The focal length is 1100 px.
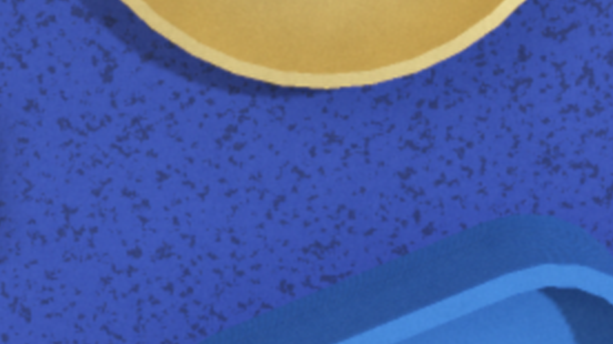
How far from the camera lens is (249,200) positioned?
0.28 metres

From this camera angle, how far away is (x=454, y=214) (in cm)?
28.5

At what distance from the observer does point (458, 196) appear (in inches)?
11.19

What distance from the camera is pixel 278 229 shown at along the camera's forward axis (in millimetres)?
287

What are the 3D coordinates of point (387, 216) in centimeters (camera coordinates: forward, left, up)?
(28.6, -2.1, -1.2)

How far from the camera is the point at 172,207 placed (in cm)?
28.5

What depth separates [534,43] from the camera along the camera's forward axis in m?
0.27

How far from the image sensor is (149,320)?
29.4cm

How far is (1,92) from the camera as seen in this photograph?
0.28m

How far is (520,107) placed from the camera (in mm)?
277
